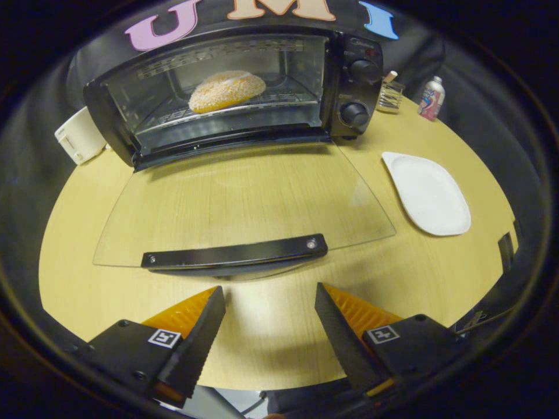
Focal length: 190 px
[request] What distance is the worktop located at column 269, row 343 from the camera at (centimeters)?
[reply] 11.9 cm
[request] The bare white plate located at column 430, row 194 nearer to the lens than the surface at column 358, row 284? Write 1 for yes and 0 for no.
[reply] 0
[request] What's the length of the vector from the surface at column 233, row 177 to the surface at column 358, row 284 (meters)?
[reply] 0.188 m
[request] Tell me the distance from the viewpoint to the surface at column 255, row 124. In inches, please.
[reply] 8.4 in
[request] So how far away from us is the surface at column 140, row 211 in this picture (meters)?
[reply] 0.196 m
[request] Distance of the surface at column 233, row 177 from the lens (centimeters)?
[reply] 22.0 cm
